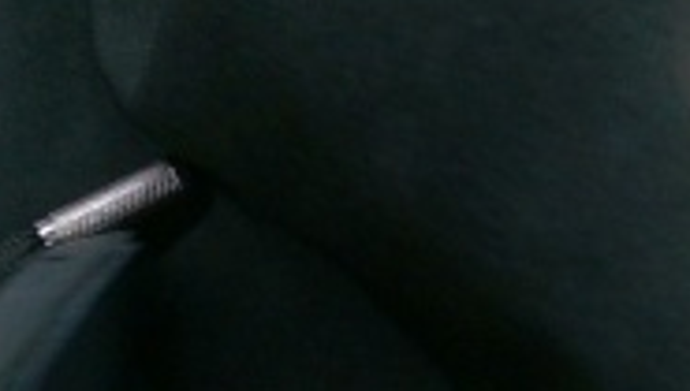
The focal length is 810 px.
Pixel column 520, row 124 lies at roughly 0.072 m from the camera.
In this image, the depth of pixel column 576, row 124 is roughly 0.071 m.
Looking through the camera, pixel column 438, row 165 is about 0.073 m away.
